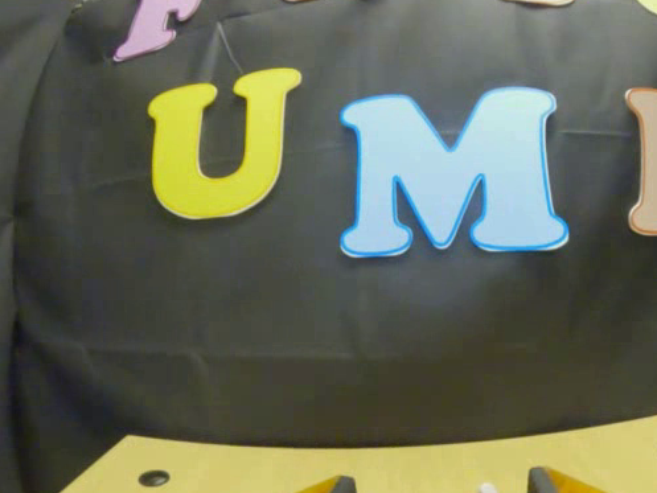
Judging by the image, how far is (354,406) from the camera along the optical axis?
70.7 centimetres

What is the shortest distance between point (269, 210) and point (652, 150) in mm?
709

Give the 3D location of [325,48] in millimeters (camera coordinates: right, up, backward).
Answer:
(-30, 419, -717)

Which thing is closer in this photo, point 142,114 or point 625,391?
point 625,391

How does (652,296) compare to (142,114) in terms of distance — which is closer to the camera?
(652,296)

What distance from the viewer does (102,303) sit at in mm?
781

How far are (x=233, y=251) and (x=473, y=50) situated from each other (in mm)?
605

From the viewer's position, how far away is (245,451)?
0.704 m

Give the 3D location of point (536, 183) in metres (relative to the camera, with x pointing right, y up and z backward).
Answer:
(0.356, 0.137, -0.674)

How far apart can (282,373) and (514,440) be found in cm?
45.9

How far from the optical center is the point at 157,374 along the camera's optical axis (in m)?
0.765

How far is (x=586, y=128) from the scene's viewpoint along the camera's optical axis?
654 millimetres

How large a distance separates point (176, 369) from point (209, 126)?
1.677ft

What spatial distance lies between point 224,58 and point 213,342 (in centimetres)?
60.7

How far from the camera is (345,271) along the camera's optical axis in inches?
28.06

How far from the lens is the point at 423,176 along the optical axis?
691 mm

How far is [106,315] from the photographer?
781 millimetres

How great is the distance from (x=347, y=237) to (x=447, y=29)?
1.620 feet

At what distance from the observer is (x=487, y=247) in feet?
2.238

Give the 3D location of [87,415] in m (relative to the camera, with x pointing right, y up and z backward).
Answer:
(-0.587, -0.394, -0.791)
